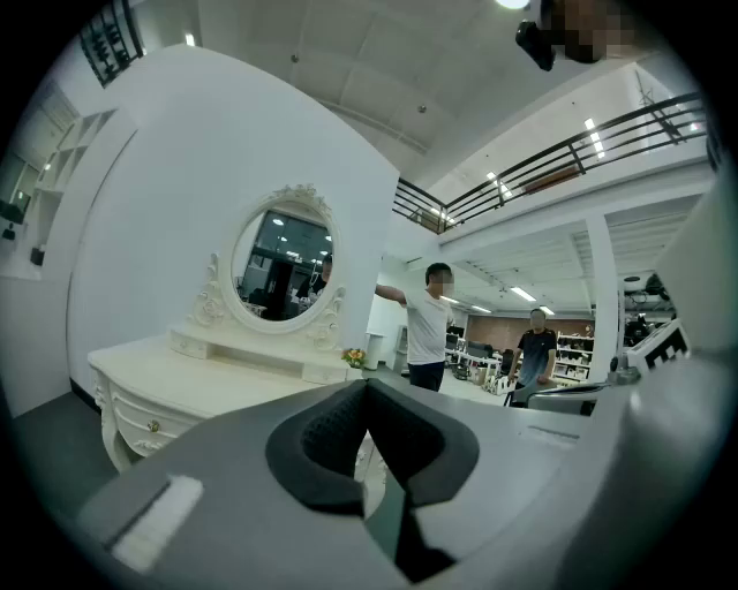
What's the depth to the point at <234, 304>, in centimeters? 52.4 cm or so.
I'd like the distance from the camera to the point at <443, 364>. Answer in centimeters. Roughly 116.8 cm.
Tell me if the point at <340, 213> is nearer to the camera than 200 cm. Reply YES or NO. YES
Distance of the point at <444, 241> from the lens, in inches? Its depth is about 107.2 in.
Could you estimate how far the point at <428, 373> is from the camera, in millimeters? The point at <428, 373> sits about 1132 mm away.
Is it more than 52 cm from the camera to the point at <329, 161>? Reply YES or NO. YES
